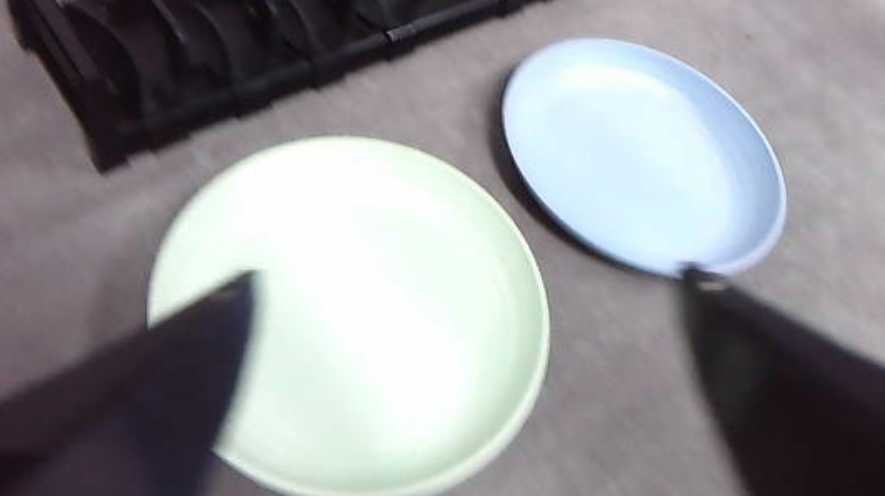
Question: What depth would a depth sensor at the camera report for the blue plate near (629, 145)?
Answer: 0.539 metres

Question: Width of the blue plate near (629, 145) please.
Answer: 0.204 metres

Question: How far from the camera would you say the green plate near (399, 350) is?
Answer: 0.394 metres

